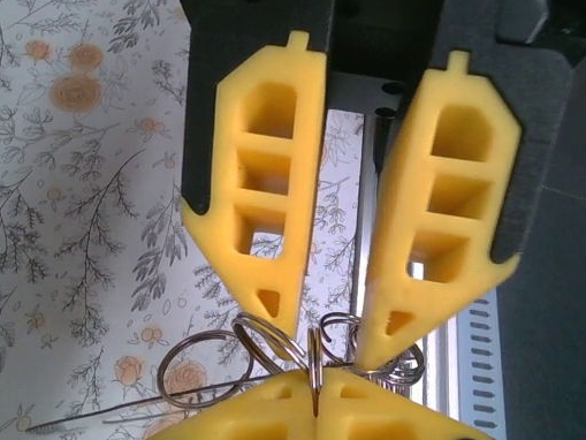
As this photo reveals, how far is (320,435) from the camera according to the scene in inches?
2.58

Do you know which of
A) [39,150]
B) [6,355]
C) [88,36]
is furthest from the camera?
[88,36]

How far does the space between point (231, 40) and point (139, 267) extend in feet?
0.906

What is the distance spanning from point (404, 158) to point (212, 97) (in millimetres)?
39

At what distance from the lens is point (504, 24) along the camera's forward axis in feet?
0.265

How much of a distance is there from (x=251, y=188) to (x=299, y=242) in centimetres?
2.0

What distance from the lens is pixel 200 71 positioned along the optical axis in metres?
0.088

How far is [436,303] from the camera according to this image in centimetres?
8.8

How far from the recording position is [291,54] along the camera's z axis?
8.6 cm

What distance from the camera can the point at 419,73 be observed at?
0.090 meters

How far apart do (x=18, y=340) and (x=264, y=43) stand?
0.297 metres

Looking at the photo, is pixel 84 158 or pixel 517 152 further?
pixel 84 158

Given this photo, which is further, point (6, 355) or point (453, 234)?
point (6, 355)

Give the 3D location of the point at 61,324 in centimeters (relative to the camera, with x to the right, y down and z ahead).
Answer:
(-15.7, 7.1, 30.7)

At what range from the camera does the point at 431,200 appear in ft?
0.311

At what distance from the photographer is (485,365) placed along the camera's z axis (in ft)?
1.173

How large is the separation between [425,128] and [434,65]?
12 millimetres

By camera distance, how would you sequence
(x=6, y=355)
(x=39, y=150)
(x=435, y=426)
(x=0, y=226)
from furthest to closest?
(x=39, y=150) → (x=0, y=226) → (x=6, y=355) → (x=435, y=426)

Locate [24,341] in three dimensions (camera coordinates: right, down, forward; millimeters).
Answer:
(-177, 80, 298)

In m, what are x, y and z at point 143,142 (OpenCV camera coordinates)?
(-0.125, -0.065, 0.379)

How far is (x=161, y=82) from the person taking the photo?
40.9 centimetres

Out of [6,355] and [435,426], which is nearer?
[435,426]

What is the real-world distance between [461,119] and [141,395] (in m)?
0.285
